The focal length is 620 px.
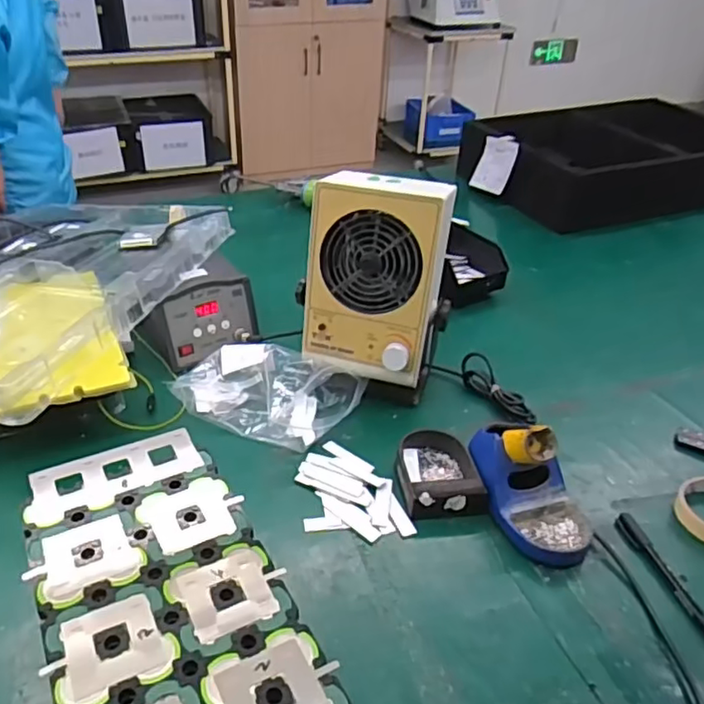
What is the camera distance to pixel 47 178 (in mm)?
1340

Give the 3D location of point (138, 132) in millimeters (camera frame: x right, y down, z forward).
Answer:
(-901, -922, 2575)

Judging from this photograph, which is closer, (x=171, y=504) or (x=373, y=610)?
(x=171, y=504)

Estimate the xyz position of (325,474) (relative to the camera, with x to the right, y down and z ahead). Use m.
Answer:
(-0.028, 0.127, 0.635)

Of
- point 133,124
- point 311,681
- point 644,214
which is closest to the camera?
point 311,681

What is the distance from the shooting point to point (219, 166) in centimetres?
278.4

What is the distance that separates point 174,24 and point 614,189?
6.725 ft

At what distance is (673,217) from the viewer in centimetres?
122.0

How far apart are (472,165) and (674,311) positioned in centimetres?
49.9

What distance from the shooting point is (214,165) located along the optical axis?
276.2cm

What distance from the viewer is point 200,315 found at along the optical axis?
0.778 metres

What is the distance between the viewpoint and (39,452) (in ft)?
2.142

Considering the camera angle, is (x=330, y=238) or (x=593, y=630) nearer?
(x=593, y=630)

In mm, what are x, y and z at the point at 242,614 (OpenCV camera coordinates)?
(-65, 155, 354)

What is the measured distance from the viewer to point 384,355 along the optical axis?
686 millimetres

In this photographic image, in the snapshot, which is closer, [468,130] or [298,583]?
[298,583]

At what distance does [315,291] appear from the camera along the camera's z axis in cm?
69.4

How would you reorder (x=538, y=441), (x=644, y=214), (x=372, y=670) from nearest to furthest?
(x=372, y=670)
(x=538, y=441)
(x=644, y=214)

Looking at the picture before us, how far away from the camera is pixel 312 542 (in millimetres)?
568

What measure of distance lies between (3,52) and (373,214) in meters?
0.915

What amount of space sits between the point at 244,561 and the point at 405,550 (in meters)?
0.227

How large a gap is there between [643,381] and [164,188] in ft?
7.967

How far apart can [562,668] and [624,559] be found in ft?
0.434
